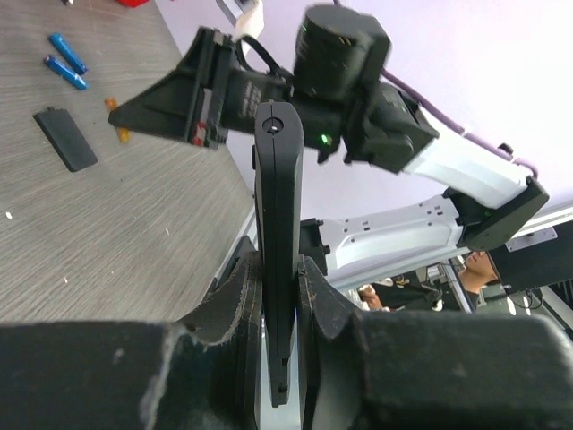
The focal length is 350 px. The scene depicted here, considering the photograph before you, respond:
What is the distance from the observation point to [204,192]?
0.56 metres

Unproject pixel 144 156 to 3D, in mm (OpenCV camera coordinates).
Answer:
(-178, -76, 437)

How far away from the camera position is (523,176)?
0.42m

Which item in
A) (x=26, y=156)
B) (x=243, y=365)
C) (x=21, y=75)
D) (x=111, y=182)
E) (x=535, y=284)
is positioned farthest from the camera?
(x=535, y=284)

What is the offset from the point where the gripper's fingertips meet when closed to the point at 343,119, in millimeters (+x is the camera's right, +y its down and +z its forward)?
(54, -105, 165)

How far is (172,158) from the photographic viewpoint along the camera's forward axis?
501 millimetres

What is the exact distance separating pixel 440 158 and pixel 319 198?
463mm

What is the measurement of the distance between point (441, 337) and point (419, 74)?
2.545ft

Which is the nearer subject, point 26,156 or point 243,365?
point 243,365

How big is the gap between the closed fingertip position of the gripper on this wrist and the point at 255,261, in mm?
23

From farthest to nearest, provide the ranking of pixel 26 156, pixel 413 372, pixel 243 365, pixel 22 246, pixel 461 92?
pixel 461 92
pixel 26 156
pixel 22 246
pixel 243 365
pixel 413 372

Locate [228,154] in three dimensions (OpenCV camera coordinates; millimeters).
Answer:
(-123, -131, 737)

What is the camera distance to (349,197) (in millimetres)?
818

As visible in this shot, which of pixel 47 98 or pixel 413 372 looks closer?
pixel 413 372

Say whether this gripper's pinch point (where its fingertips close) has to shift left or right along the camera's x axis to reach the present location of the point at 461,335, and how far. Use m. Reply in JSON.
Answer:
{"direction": "right", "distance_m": 0.020}

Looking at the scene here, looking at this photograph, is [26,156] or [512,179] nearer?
[26,156]

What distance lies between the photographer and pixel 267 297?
12.4 cm

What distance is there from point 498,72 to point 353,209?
401mm

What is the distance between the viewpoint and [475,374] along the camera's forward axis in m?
0.03

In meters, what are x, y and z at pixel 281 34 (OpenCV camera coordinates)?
(-0.011, -0.359, 0.688)

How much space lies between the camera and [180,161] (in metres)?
0.52

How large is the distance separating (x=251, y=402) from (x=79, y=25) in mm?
482

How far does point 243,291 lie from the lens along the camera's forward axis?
0.10 meters

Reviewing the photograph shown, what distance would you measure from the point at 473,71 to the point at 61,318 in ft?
2.56

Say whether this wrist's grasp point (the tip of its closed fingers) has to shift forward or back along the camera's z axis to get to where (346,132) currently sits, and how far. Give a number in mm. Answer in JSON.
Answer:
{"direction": "forward", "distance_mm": 177}

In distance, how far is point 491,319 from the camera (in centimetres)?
3.4

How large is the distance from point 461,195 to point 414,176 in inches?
12.13
